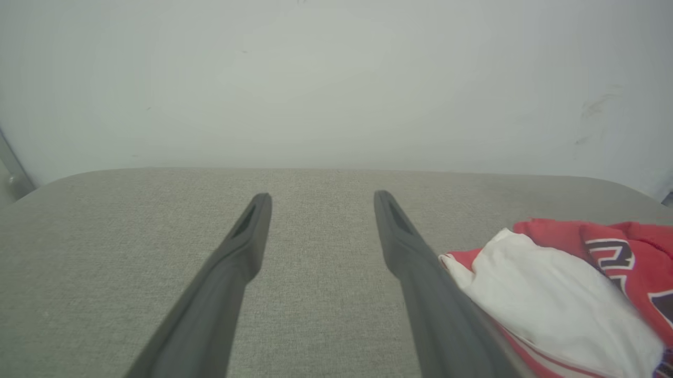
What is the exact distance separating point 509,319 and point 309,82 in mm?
496

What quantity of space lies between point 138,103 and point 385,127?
1.745ft

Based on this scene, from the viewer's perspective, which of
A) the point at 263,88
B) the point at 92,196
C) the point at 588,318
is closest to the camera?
the point at 588,318

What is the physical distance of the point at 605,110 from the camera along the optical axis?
24.41 inches

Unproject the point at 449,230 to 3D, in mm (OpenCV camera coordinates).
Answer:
(141, 61, 314)

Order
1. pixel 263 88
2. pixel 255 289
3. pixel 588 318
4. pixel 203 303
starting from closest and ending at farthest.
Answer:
pixel 203 303
pixel 588 318
pixel 255 289
pixel 263 88

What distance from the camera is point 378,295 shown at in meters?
0.230

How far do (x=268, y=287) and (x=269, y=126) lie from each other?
0.413 m

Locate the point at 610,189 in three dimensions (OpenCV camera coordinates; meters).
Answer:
(0.533, 0.018, 0.470)

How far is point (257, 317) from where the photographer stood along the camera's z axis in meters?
0.205

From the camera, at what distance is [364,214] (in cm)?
32.8

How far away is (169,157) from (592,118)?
105.6 cm

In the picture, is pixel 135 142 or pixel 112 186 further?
pixel 135 142

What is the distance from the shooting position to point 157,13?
44.7 cm

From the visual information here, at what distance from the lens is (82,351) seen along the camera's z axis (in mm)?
174

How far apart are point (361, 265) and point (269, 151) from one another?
41.8 centimetres

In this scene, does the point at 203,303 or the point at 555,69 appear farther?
the point at 555,69

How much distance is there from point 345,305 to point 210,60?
0.505m

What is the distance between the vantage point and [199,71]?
0.503 metres

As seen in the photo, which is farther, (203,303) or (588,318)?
(588,318)

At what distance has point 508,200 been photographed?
0.388 meters

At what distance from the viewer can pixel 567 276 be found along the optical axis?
186 millimetres

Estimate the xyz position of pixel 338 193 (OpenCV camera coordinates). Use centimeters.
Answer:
(0.5, 1.9, 37.0)
